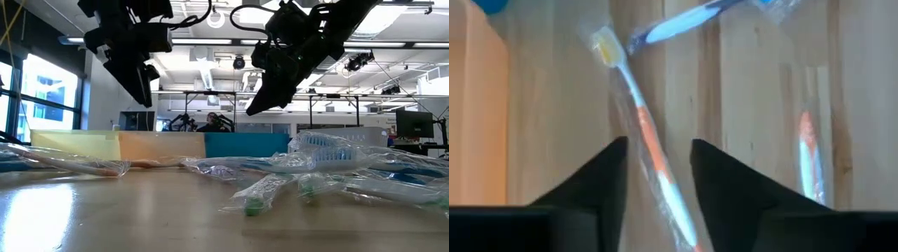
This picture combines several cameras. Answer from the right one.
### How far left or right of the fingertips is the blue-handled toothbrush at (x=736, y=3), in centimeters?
7.0 cm right

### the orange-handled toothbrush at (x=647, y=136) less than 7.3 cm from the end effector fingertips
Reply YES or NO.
NO

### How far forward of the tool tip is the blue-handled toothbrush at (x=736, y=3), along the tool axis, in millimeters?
142 mm

